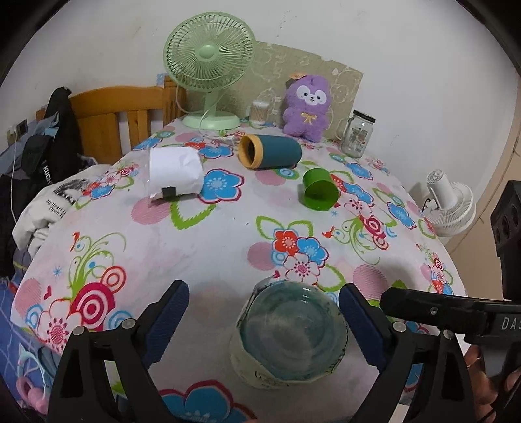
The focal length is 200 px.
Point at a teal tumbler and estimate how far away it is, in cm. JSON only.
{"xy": [268, 151], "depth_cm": 31.9}
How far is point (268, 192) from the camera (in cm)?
30.1
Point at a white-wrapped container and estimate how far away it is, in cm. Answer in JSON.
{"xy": [174, 172], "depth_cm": 21.2}
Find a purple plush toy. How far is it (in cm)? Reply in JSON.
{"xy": [306, 108], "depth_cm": 49.0}
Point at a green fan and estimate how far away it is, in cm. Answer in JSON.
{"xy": [210, 65], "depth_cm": 32.6}
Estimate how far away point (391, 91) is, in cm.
47.6
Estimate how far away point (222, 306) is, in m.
0.164
